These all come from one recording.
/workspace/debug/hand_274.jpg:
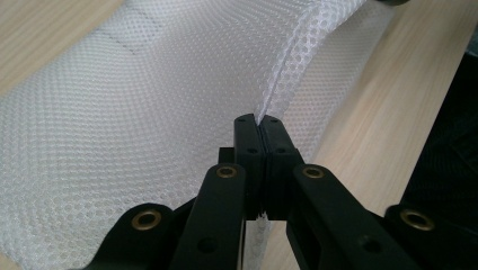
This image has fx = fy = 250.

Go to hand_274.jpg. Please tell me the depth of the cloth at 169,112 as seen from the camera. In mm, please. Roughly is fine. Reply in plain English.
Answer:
About 181 mm.
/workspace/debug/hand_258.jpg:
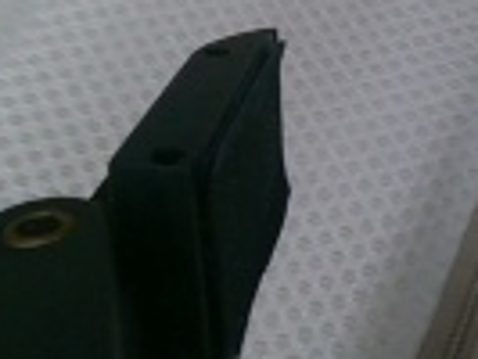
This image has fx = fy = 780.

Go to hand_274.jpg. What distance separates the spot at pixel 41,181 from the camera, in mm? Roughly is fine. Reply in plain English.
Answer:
The depth is 146 mm.
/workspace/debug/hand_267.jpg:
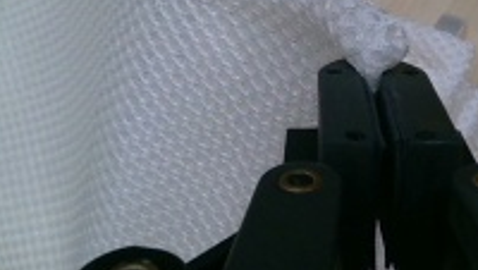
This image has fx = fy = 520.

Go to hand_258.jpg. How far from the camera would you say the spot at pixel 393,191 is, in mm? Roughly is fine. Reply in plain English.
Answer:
The camera is 157 mm from the spot at pixel 393,191.
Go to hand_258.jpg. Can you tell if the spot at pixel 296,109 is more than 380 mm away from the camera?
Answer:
no
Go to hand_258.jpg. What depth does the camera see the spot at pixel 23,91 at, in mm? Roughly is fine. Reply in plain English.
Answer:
Around 174 mm.
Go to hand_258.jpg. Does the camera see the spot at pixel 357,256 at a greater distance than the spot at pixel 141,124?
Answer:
yes
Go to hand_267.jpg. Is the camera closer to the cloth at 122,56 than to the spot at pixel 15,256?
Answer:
yes
